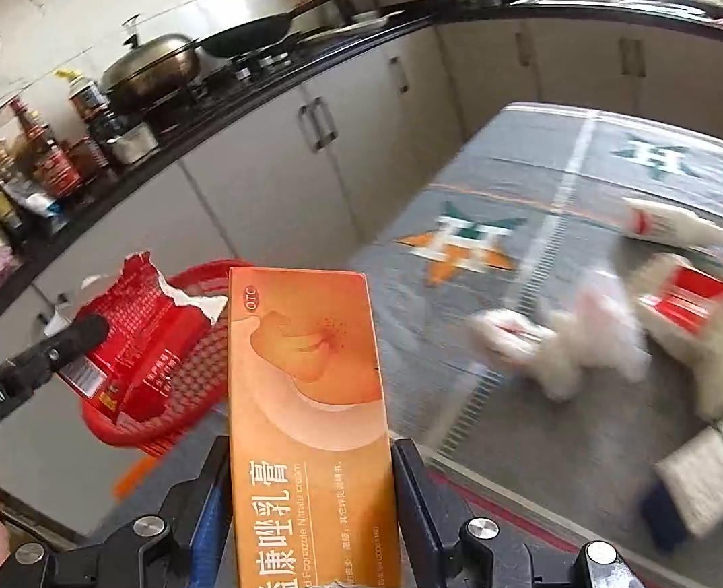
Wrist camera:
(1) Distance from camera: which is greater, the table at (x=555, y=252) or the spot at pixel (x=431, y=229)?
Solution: spot at pixel (x=431, y=229)
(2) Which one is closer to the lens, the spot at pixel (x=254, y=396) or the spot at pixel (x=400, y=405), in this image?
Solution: spot at pixel (x=254, y=396)
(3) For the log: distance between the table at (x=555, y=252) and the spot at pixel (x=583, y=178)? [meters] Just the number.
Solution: 0.125
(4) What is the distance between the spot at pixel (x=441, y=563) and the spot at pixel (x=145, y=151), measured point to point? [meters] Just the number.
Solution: 0.891
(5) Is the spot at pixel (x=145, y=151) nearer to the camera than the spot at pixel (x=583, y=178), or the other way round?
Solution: spot at pixel (x=583, y=178)
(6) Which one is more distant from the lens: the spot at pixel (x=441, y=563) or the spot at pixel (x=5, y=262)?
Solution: spot at pixel (x=5, y=262)
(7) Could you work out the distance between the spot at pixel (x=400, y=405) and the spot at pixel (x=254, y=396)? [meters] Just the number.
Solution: 0.137
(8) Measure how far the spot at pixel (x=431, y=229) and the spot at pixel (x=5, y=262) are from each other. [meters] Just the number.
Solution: 0.756
